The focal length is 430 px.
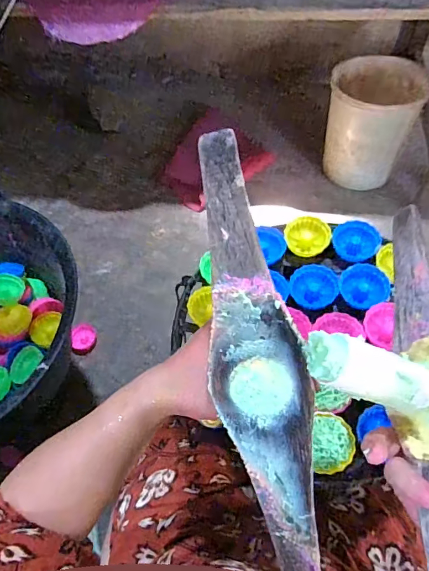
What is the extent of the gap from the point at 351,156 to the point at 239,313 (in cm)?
98.9

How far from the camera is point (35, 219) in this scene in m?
0.685

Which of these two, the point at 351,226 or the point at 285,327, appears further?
the point at 351,226

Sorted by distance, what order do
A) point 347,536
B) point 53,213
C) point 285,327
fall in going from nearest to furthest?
point 285,327
point 347,536
point 53,213

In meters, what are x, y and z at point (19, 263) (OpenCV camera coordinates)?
(-0.338, -0.036, 0.744)

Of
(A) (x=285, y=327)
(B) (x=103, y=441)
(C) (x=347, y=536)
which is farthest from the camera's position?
(C) (x=347, y=536)

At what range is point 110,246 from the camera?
114.3cm

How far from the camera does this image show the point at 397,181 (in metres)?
1.204

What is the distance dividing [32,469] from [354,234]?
1.599 ft

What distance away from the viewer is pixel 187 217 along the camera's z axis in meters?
1.201

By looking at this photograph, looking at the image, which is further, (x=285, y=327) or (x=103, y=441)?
(x=103, y=441)

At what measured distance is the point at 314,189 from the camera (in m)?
1.292

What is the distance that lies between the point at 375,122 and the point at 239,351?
0.964 meters

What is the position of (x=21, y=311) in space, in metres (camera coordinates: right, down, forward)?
(-0.310, 0.045, 0.684)

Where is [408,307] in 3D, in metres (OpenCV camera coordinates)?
(0.147, 0.018, 0.327)

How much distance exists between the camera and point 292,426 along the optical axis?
0.865ft

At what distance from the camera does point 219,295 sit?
260 millimetres

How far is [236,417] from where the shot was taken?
10.51 inches

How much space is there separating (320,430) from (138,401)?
0.710 ft

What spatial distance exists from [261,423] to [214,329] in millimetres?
67

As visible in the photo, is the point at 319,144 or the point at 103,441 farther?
the point at 319,144

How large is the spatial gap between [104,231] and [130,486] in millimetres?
745

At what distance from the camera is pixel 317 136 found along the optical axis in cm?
128.1
